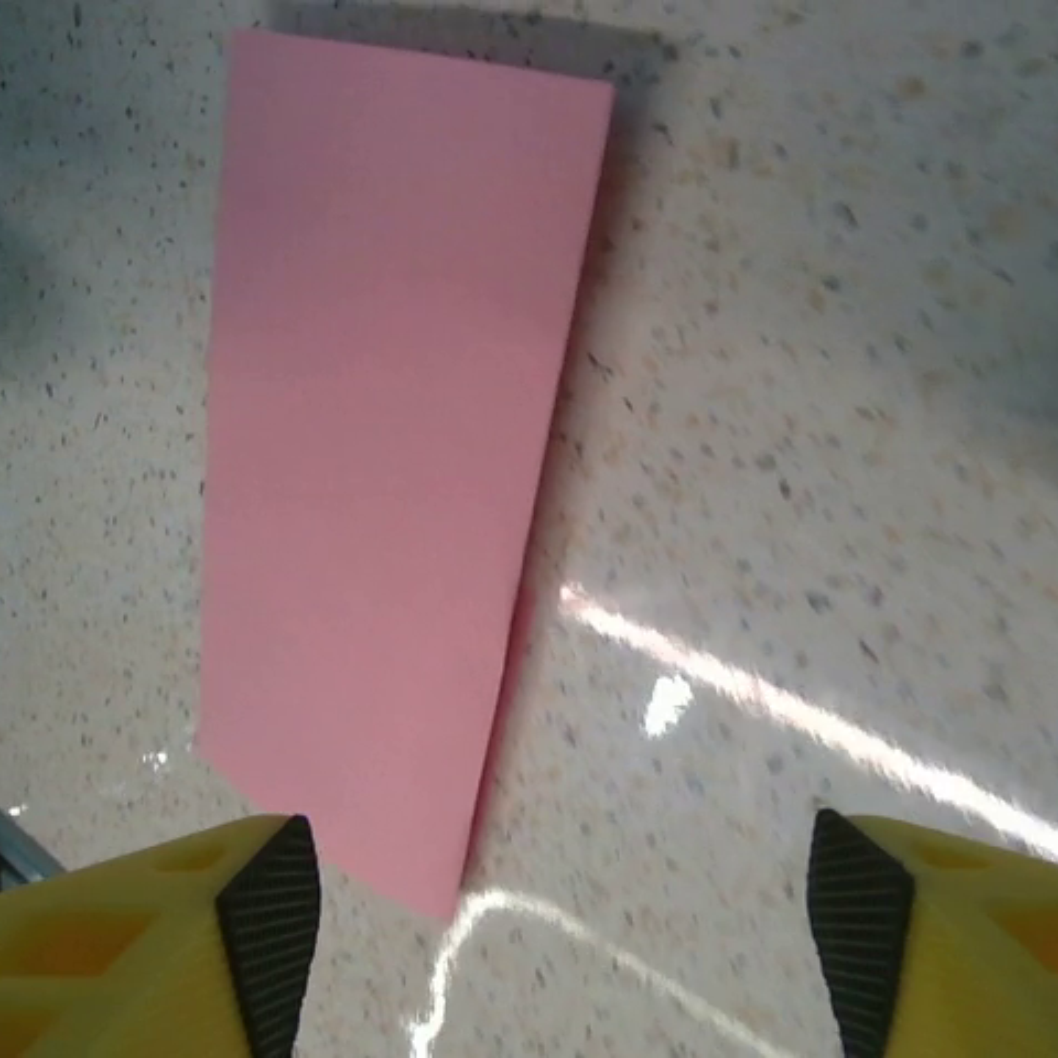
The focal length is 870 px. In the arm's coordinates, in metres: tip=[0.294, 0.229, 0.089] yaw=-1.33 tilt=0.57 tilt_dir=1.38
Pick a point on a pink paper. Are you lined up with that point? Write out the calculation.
Pink paper: at (408, 192)
Spot straight below the gripper: (781, 638)
Gap right in the picture ≈ -0.081 m
Gap up in the picture ≈ 0.085 m
Picture right, in the arm's axes = (cos(yaw), sin(yaw)) = (cos(-1.33), sin(-1.33)) = (0.238, -0.971)
Picture up, in the arm's axes = (-sin(yaw), cos(yaw)) = (0.971, 0.238)
Move = gap right × picture right + gap up × picture up = -0.081 × (0.238, -0.971) + 0.085 × (0.971, 0.238) = (0.063, 0.099) m
Goal = tip + move = (0.294, 0.229) + (0.063, 0.099) = (0.357, 0.328) m
Length of the move = √(0.063² + 0.099²) = 0.117 m
Lined up (within 0.02 m)? 0.117 ≥ 0.02, so no
